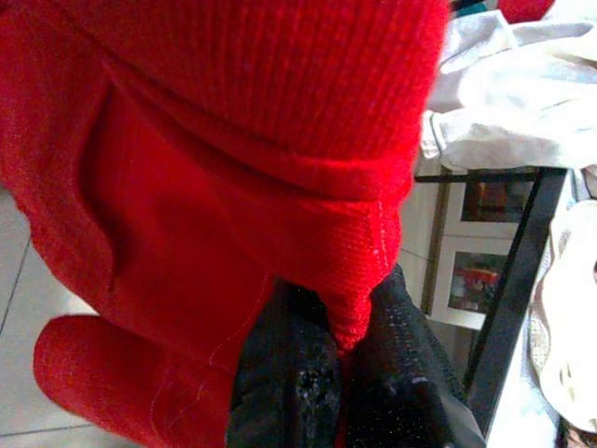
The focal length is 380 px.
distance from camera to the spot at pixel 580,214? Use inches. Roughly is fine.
Around 12in.
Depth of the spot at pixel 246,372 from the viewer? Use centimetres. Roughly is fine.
Its depth is about 6cm.
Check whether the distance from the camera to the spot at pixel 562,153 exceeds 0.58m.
no
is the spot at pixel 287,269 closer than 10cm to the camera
yes
